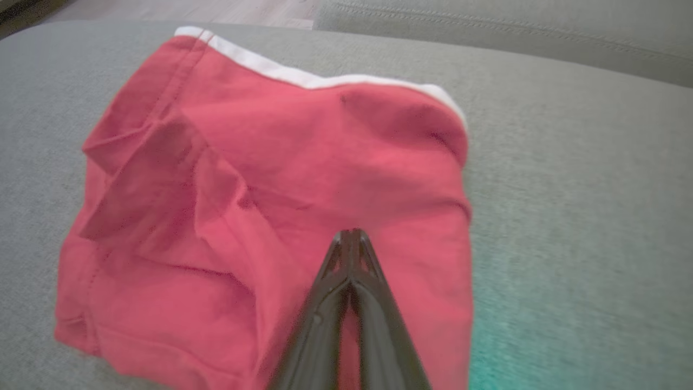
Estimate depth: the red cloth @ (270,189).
10.5 cm

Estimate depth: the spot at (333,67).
19.4 cm

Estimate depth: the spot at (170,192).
9.8 cm

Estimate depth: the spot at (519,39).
30.8 cm

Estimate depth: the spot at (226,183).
9.8 cm

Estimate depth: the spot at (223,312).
8.9 cm

